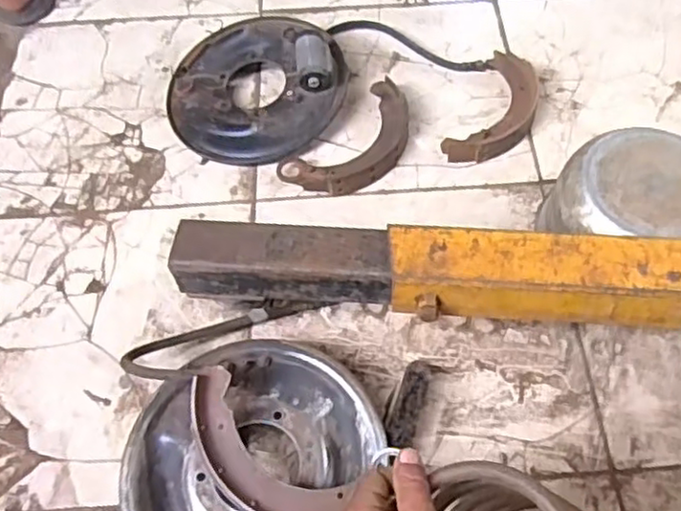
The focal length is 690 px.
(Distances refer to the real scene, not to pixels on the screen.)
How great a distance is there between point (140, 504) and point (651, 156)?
69.4 cm

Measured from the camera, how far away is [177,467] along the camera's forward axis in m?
0.743

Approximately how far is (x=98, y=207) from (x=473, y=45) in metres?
0.629

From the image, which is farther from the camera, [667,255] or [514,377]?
[514,377]

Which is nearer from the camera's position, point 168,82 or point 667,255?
point 667,255

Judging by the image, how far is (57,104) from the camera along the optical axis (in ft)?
3.567

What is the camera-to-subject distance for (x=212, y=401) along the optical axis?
0.700 m

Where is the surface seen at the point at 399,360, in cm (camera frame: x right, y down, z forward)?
(7.1, 12.6, 82.9)

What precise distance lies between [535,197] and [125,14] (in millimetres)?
752

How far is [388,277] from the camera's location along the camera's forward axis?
2.341 feet

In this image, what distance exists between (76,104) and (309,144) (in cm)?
37.6

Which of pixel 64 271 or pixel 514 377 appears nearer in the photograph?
pixel 514 377

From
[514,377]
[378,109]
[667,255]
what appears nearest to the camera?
[667,255]

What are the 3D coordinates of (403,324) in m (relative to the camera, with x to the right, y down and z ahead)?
(0.078, 0.086, 0.854)

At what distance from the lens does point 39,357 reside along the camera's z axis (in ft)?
2.828

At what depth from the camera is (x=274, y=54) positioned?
1066 millimetres

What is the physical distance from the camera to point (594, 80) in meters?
1.045

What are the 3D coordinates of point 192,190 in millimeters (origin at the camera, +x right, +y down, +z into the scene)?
(-209, -92, 995)

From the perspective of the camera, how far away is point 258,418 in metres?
0.751

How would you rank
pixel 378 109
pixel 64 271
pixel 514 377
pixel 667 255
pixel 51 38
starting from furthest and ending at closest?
pixel 51 38
pixel 378 109
pixel 64 271
pixel 514 377
pixel 667 255

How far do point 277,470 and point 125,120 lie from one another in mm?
589

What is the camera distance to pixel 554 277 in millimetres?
685

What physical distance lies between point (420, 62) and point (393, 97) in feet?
0.399
